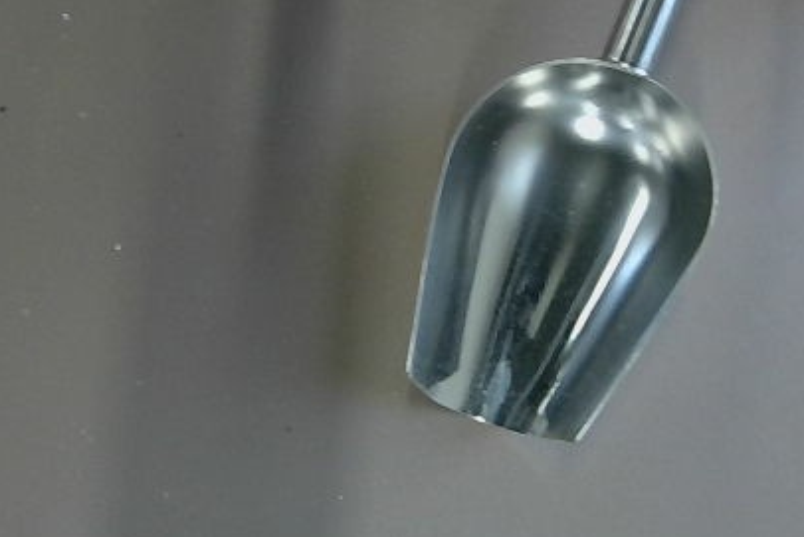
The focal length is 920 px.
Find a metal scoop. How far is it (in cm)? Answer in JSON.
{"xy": [577, 193], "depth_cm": 33.6}
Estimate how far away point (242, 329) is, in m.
0.356
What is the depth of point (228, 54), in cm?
36.1
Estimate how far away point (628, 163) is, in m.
0.334
